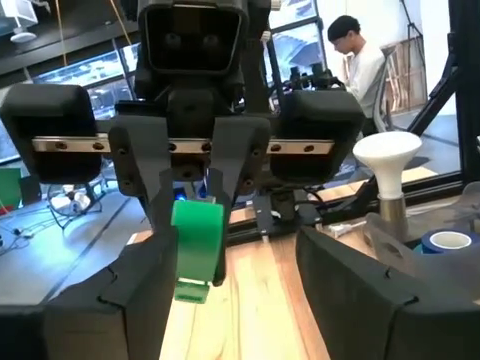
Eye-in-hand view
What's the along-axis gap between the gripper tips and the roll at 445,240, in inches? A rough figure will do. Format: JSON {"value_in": 11}
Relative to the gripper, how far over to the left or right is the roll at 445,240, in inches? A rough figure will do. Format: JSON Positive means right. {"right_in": 12}
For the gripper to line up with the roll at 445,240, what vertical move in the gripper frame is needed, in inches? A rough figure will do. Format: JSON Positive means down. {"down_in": 6}
